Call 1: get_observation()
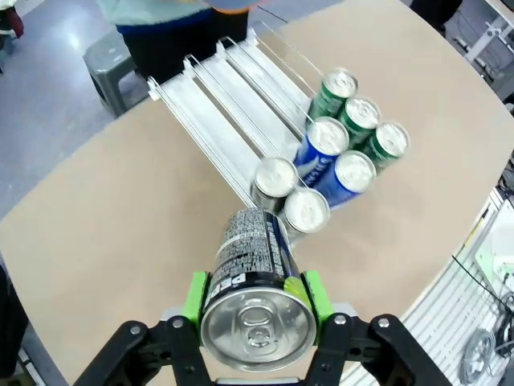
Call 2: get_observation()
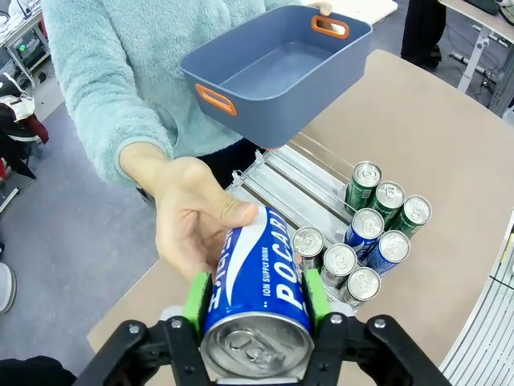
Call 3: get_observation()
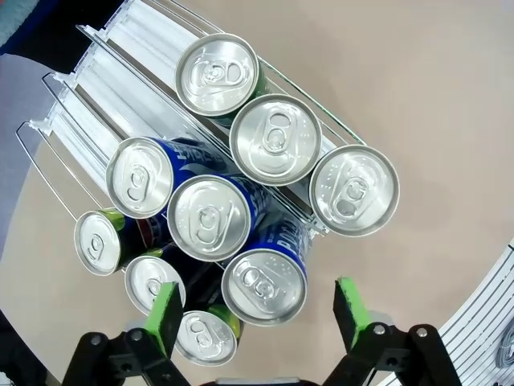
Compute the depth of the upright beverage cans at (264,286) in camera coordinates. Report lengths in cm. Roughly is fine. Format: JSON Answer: {"estimate_cm": 17}
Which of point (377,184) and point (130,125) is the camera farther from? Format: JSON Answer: {"estimate": "point (130,125)"}
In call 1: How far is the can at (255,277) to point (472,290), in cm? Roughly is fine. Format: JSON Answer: {"estimate_cm": 75}
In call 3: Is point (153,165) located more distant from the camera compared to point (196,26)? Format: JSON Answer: {"estimate": false}
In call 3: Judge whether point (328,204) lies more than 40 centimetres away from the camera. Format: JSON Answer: {"estimate": false}
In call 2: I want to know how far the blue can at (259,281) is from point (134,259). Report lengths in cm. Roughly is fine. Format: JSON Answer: {"estimate_cm": 161}
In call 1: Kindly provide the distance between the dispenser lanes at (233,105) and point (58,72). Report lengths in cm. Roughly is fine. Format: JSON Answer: {"estimate_cm": 178}
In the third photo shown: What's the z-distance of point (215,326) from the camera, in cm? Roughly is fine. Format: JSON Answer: {"estimate_cm": 20}
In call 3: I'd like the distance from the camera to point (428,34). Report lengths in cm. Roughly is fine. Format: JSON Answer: {"estimate_cm": 26}
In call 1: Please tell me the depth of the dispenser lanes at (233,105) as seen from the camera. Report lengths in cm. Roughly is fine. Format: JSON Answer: {"estimate_cm": 50}
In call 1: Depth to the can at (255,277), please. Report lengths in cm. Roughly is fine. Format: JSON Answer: {"estimate_cm": 11}
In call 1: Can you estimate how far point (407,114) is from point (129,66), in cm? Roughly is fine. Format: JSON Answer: {"estimate_cm": 114}
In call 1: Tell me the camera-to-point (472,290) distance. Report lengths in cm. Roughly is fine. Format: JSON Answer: {"estimate_cm": 57}
